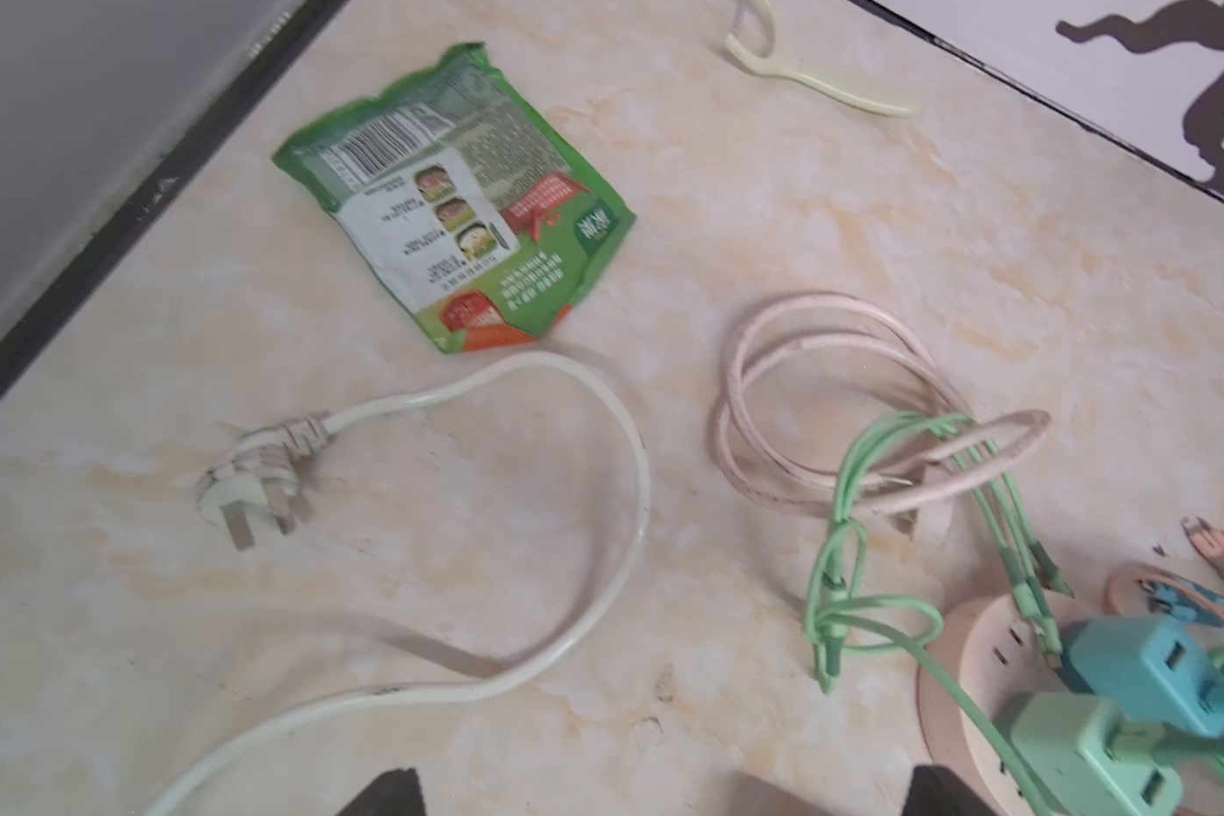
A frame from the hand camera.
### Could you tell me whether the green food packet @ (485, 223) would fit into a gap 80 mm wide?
no

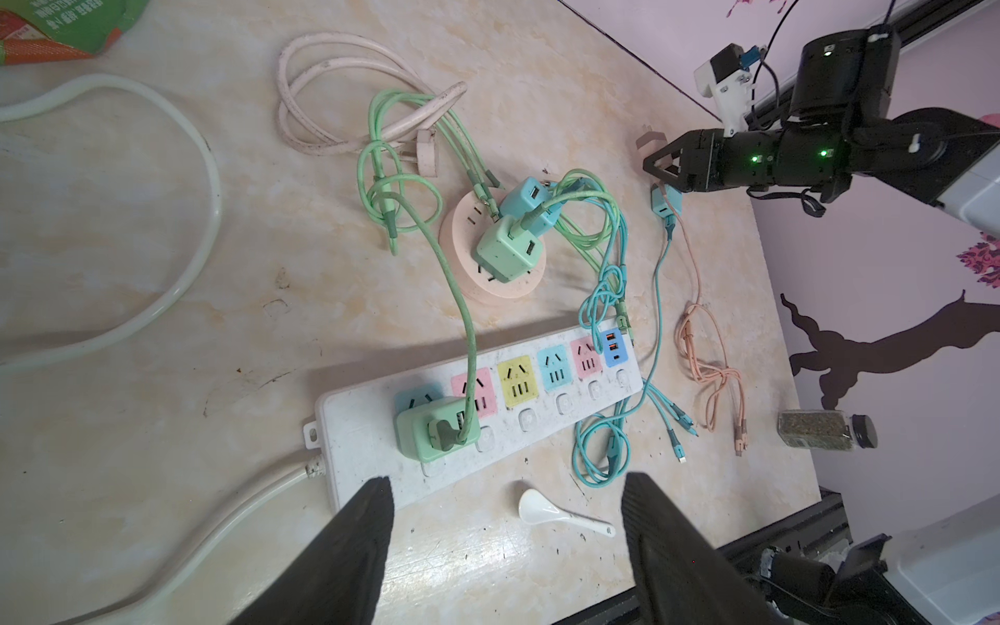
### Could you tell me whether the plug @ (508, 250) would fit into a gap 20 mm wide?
no

